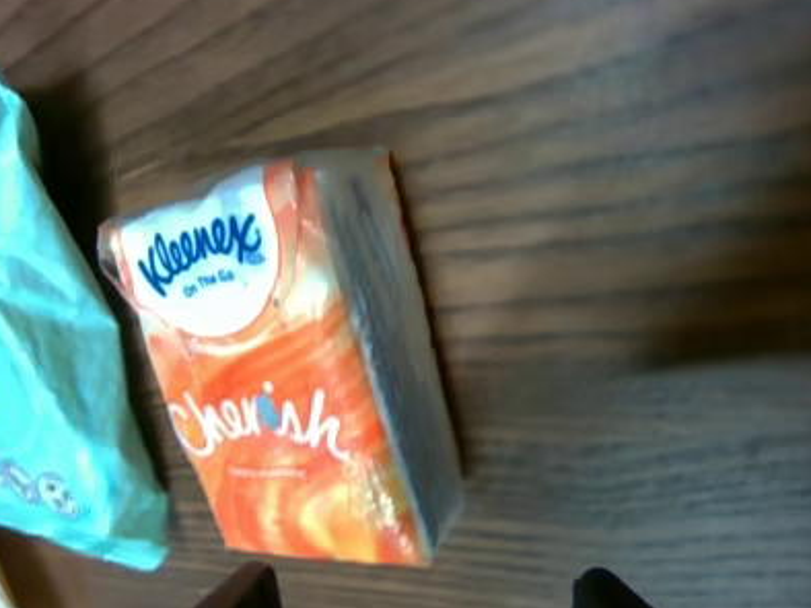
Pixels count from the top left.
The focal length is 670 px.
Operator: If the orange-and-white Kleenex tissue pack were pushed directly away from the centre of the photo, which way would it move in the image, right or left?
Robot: left
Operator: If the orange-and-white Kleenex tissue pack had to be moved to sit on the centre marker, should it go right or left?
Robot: right
